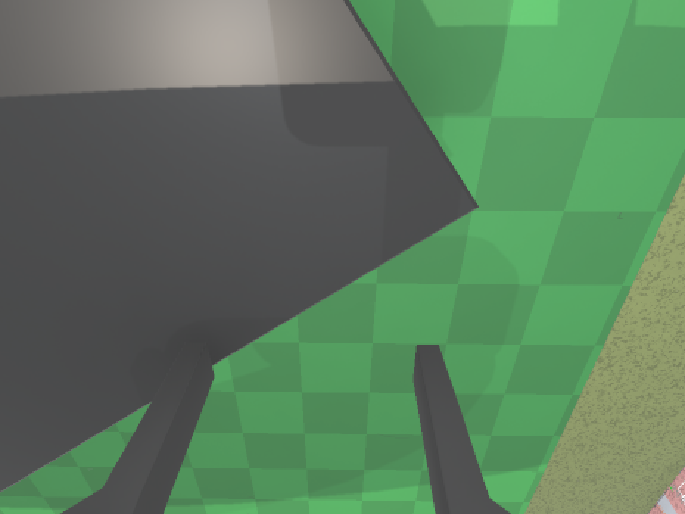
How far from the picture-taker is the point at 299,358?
0.20 meters

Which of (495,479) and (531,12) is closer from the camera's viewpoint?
(531,12)

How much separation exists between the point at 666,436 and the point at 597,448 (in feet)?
0.68

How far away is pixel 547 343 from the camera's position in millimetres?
196

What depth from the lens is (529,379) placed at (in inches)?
8.21

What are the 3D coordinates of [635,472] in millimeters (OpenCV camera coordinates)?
(1003, 737, 1435)

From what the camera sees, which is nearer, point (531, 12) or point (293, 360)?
point (531, 12)

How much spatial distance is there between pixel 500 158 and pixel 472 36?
0.138ft

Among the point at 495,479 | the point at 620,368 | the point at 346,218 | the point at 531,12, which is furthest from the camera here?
the point at 620,368

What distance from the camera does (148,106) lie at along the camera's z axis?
0.08 metres

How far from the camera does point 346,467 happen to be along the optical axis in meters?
0.25

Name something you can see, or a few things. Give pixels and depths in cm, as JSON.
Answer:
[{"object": "box", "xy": [161, 186], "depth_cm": 8.7}]

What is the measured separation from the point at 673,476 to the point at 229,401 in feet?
6.08

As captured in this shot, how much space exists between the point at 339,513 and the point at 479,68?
0.916 ft

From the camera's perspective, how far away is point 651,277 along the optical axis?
39.24 inches

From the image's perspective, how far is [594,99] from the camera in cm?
13.6

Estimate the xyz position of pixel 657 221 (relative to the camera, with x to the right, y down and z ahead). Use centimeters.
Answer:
(12.2, -1.4, 16.1)

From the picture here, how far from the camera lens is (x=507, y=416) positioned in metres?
0.22
